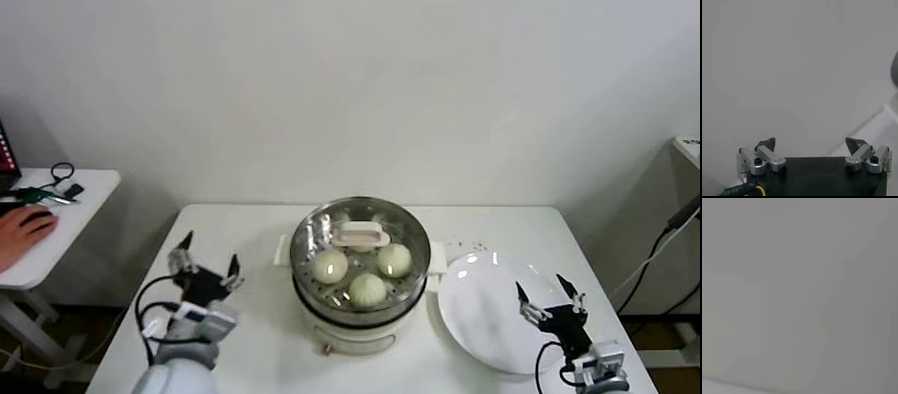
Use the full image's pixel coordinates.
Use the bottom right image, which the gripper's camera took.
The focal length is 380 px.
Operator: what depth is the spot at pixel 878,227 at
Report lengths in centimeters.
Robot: Approximately 55.1 centimeters.
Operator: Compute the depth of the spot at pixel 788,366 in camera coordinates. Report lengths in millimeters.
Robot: Approximately 590 millimeters.
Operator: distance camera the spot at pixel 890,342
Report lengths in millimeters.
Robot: Approximately 579 millimeters.
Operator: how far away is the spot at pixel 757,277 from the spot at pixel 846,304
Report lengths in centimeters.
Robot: Approximately 13.8 centimeters.
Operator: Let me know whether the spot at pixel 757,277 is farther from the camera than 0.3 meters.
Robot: Yes.
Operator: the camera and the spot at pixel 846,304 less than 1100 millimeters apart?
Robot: Yes.
